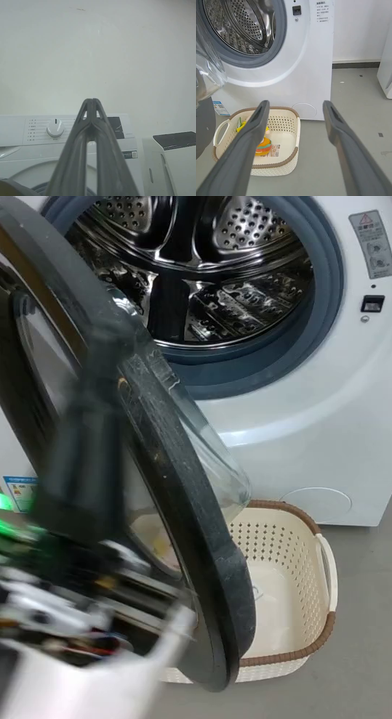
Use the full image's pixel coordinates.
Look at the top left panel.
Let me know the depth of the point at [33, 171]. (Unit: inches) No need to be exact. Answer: 15
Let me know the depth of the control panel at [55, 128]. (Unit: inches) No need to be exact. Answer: 17
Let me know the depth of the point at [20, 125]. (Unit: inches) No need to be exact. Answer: 16
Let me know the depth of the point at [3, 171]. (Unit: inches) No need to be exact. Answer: 14
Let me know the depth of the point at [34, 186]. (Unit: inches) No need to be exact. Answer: 15
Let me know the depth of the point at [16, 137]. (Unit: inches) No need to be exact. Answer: 16
